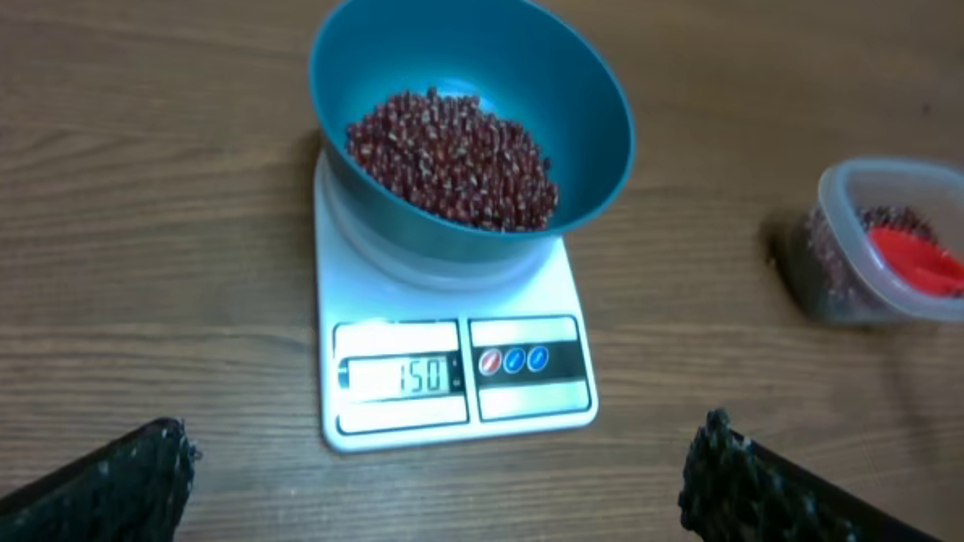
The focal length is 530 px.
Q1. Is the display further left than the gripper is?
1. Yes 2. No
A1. 1

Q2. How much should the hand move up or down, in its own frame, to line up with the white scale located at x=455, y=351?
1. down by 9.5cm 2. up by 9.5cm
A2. 1

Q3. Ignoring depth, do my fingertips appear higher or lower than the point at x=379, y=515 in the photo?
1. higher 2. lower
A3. 1

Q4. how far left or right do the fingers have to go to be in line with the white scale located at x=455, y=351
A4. Right by 0.4cm

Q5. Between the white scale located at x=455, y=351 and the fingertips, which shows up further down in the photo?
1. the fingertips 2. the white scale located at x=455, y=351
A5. 1

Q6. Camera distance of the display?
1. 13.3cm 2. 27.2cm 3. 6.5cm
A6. 2

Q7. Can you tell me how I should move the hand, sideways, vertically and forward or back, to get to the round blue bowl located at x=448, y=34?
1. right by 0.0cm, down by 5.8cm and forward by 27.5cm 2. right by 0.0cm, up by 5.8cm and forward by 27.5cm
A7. 2

